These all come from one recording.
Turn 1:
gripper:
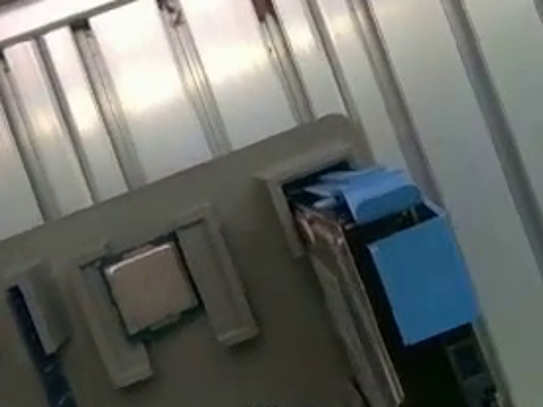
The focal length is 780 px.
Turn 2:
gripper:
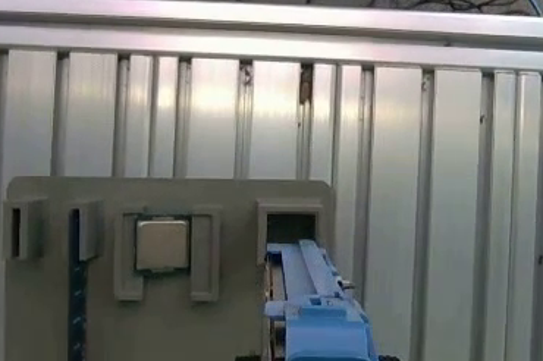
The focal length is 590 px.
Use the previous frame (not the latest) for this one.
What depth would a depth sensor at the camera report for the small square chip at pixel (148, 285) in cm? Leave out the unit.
32.6

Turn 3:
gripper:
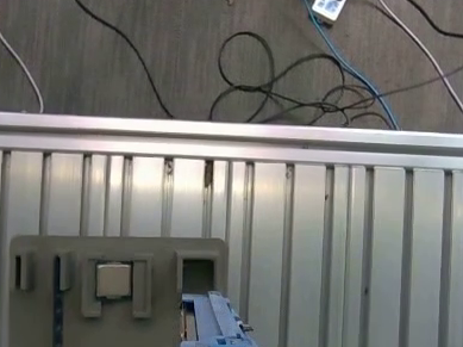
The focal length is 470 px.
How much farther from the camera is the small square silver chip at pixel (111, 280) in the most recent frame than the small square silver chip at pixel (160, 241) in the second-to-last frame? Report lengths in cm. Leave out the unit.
8.4

